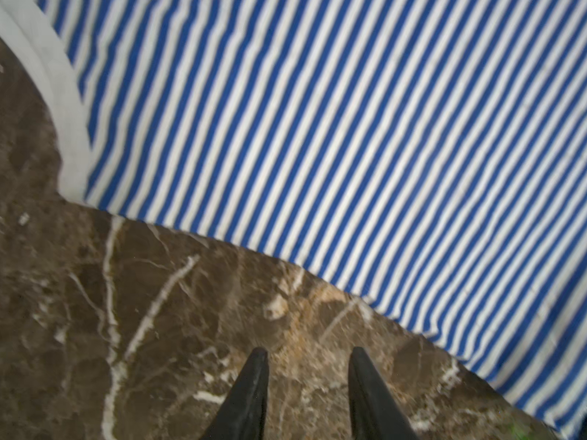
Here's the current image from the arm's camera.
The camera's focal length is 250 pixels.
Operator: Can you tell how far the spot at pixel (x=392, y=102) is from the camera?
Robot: 12.9 cm
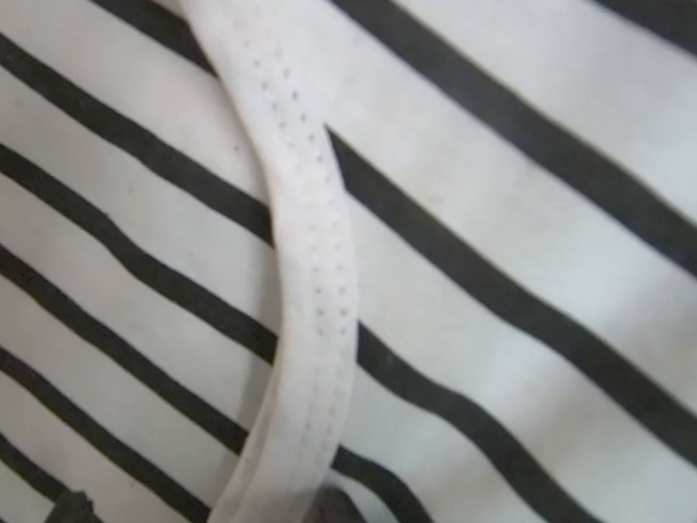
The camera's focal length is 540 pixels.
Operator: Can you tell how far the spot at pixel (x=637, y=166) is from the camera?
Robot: 8.3 cm
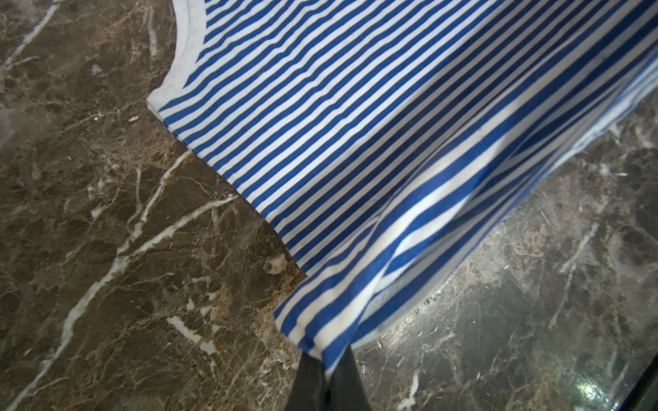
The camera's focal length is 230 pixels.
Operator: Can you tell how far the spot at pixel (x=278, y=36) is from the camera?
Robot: 18.0 cm
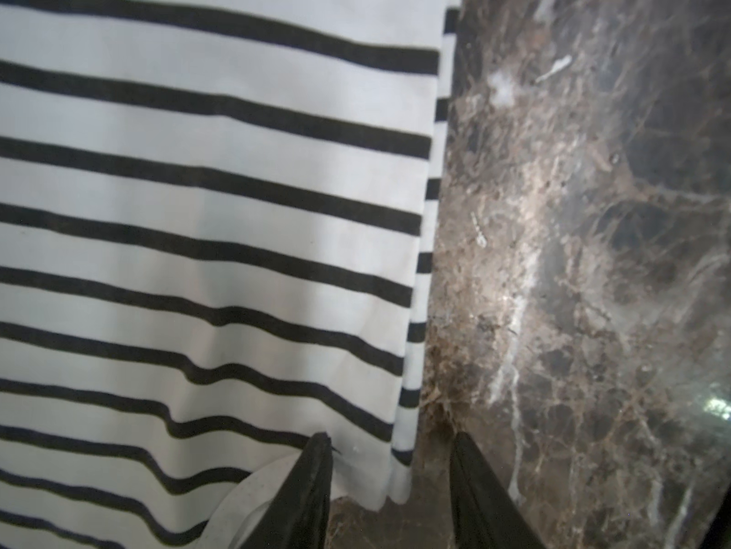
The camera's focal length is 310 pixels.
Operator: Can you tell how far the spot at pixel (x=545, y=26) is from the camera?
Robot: 7.3 cm
